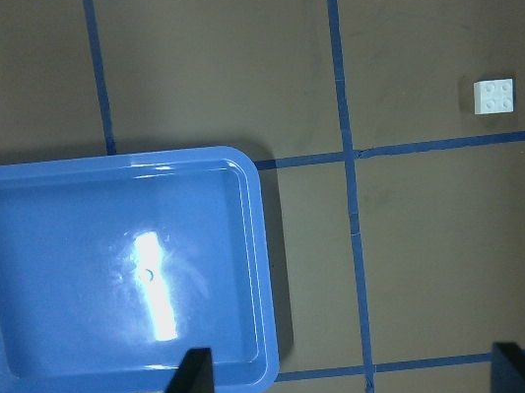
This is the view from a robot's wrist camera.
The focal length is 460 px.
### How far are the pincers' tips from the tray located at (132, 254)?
39.3 cm

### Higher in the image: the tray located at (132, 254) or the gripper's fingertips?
the tray located at (132, 254)

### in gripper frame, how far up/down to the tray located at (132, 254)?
4.8 cm down

